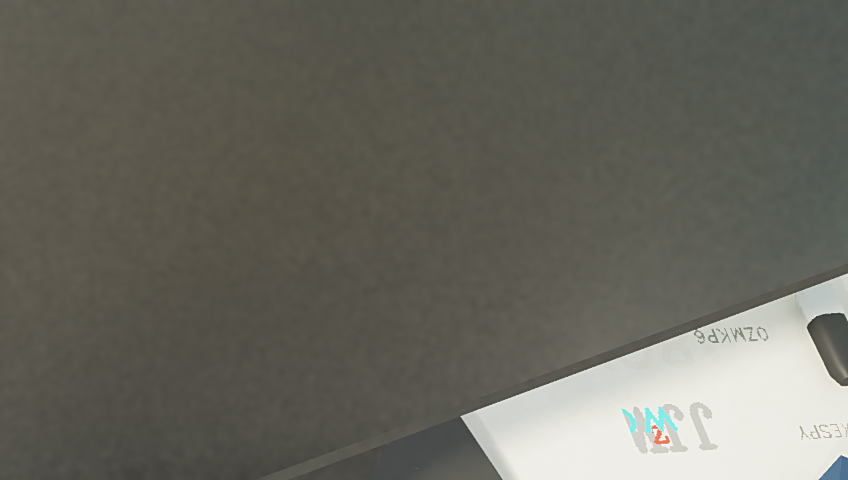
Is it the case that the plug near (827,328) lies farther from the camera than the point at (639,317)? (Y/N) Y
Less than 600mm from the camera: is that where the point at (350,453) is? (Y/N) N
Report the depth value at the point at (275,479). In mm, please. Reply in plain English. I'd say 881mm.
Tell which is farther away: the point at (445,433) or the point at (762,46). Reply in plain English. The point at (445,433) is the farther one.
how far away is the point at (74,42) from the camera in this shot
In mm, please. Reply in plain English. 583mm from the camera.
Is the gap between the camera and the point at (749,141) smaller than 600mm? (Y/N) N
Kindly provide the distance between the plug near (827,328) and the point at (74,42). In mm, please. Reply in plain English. About 627mm apart.
